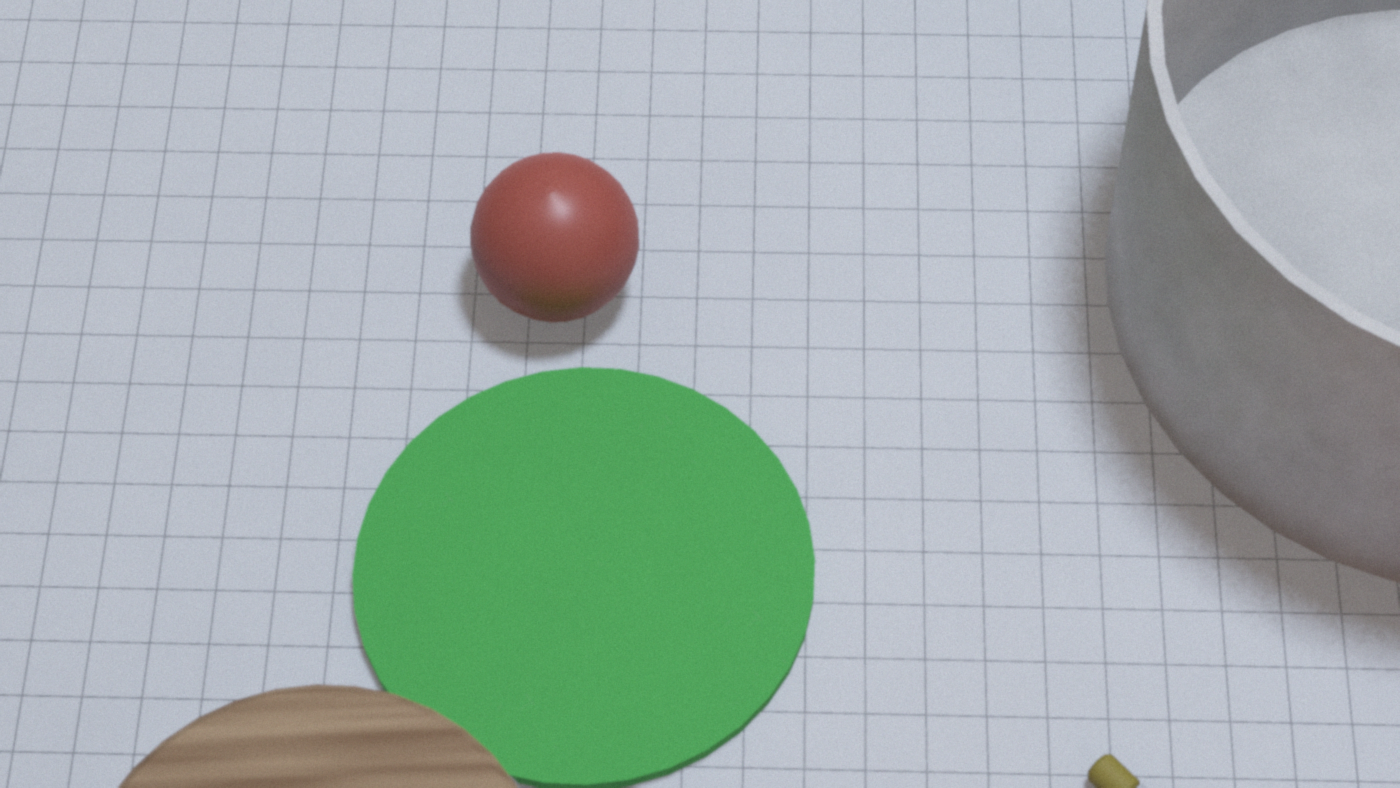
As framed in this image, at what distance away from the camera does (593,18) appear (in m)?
0.688

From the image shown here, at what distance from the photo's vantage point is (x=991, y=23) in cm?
68.6

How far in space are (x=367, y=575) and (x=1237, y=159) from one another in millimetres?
235

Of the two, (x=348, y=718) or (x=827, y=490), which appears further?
(x=827, y=490)

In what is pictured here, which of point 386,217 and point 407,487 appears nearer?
point 407,487

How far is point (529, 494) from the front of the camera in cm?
61.6

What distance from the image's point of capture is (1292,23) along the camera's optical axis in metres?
0.677

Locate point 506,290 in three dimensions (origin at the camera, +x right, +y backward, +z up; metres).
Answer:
(-0.045, -0.621, 0.024)

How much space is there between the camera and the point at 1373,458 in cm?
56.6

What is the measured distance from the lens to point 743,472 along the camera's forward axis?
0.618 m

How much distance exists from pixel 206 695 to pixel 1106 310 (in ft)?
0.751

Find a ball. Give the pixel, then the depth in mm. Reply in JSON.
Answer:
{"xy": [554, 237], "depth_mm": 612}

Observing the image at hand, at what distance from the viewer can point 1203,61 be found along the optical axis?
2.179 feet

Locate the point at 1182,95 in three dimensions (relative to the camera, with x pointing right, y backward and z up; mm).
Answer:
(120, -667, 74)

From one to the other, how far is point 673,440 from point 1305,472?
143mm

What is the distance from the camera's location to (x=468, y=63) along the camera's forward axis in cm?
68.1

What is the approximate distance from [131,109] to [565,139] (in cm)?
11.0

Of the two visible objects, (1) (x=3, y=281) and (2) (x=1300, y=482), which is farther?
(1) (x=3, y=281)
